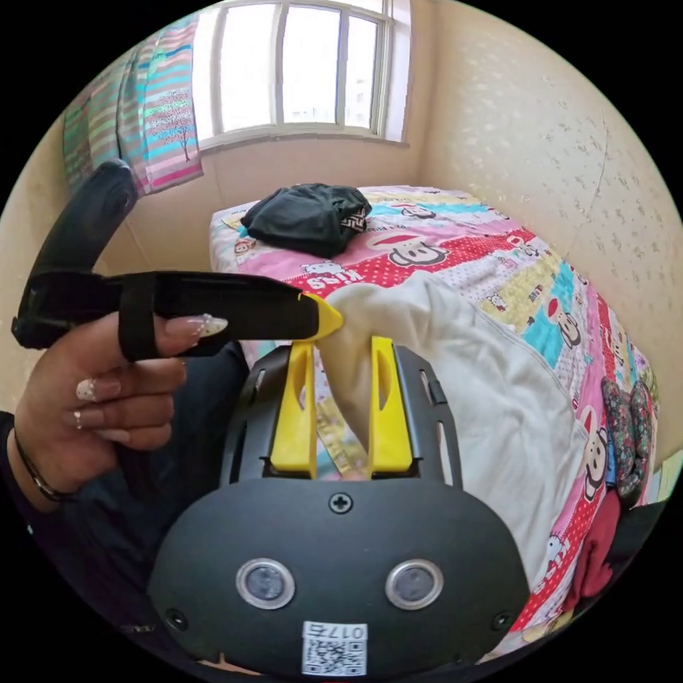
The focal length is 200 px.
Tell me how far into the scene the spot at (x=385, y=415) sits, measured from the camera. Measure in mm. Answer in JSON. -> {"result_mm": 73}
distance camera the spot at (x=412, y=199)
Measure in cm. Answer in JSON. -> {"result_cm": 76.6}
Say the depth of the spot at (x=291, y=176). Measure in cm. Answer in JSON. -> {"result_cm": 90.0}
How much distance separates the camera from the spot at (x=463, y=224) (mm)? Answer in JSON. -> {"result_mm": 664}
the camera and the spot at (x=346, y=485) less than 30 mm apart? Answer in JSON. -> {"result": false}
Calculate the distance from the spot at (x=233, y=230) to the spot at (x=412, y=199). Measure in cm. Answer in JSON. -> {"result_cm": 76.4}
